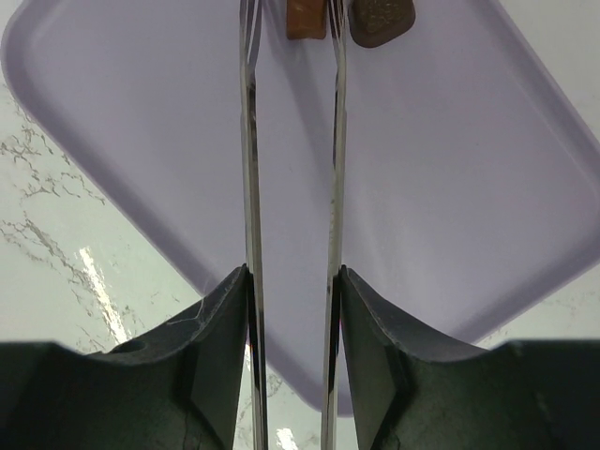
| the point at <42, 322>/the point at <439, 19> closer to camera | point at <439, 19> |
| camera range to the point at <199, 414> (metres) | 0.071 |
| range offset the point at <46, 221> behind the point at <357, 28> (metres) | 0.051 |
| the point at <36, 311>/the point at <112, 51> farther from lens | point at <36, 311> |
